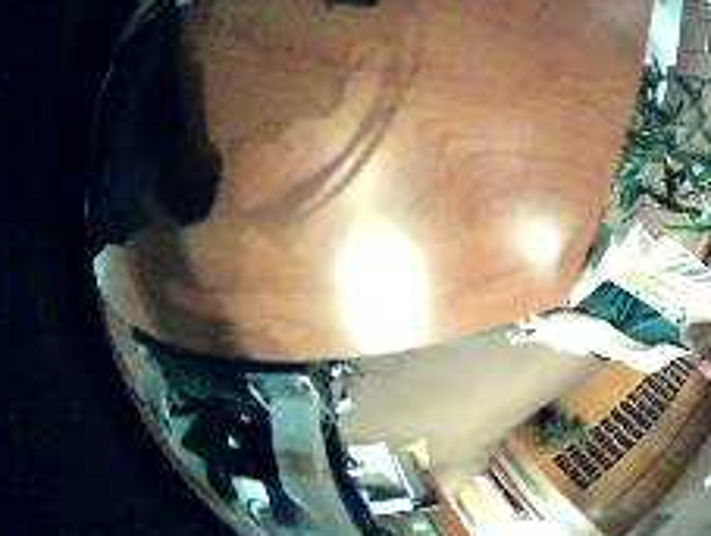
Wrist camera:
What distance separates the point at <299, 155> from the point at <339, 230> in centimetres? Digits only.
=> 7.4
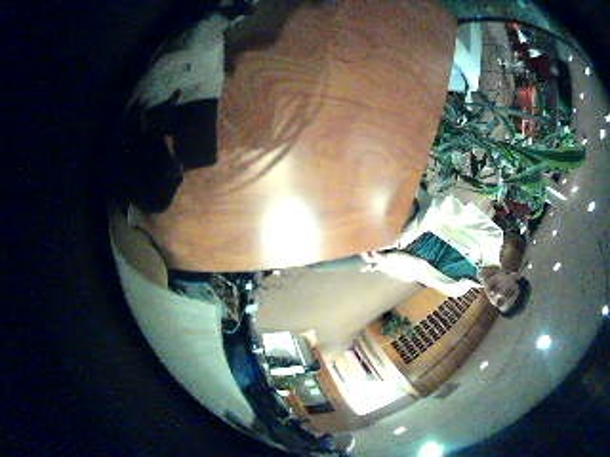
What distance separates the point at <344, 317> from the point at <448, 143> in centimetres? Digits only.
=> 319.2
